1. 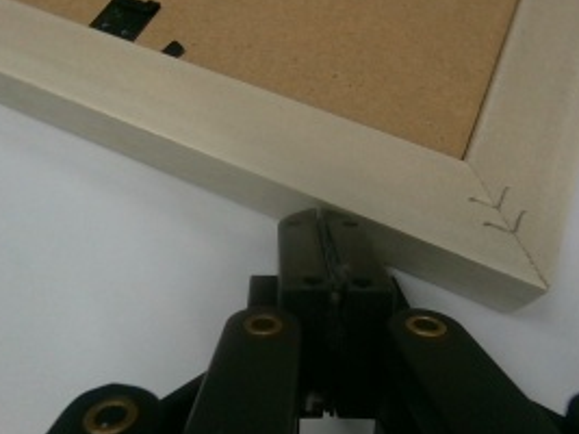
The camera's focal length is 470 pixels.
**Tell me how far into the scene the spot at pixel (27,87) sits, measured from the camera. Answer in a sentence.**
Judging by eye, the spot at pixel (27,87) is 12.1 centimeters from the camera.

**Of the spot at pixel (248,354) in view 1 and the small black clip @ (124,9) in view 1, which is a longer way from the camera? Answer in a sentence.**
For the spot at pixel (248,354) in view 1 versus the small black clip @ (124,9) in view 1, the deeper object is the small black clip @ (124,9) in view 1.

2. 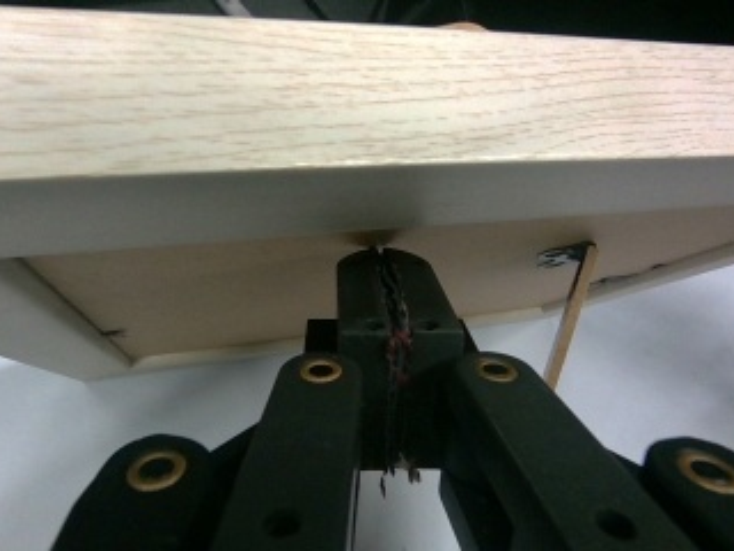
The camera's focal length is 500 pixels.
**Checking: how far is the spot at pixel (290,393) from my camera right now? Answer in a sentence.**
The distance between the lens and the spot at pixel (290,393) is 6.7 centimeters.

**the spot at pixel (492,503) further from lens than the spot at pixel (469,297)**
Nope

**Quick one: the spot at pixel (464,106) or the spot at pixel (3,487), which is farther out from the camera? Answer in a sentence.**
In this photo, of the spot at pixel (3,487) and the spot at pixel (464,106), the more distant one is the spot at pixel (3,487).

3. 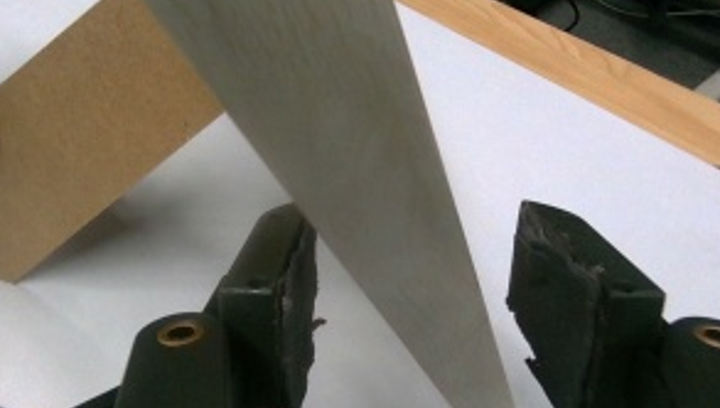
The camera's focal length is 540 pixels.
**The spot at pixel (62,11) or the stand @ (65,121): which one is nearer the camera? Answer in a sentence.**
Comparing how far the spot at pixel (62,11) and the stand @ (65,121) are from the camera, the nearer is the stand @ (65,121).

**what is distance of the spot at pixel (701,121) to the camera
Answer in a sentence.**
In this image, the depth of the spot at pixel (701,121) is roughly 35.9 centimeters.

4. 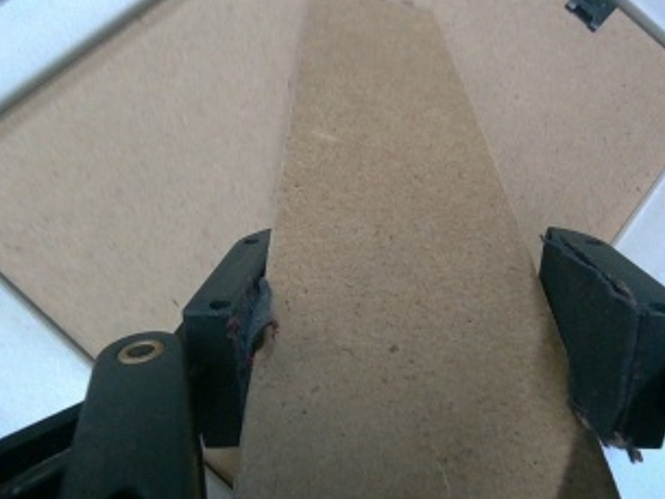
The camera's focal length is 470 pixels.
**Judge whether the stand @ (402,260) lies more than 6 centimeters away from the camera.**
Yep

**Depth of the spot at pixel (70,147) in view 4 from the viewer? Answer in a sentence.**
The distance from the camera to the spot at pixel (70,147) in view 4 comes out to 16.5 centimeters.

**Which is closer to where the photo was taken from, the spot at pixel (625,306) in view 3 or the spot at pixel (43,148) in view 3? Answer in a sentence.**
When the spot at pixel (625,306) in view 3 and the spot at pixel (43,148) in view 3 are compared by distance to the camera, the closer is the spot at pixel (625,306) in view 3.

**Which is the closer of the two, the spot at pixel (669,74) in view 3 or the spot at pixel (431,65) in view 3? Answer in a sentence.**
When the spot at pixel (669,74) in view 3 and the spot at pixel (431,65) in view 3 are compared by distance to the camera, the closer is the spot at pixel (431,65) in view 3.

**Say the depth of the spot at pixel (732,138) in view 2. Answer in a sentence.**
The distance from the camera to the spot at pixel (732,138) in view 2 is 8.6 centimeters.

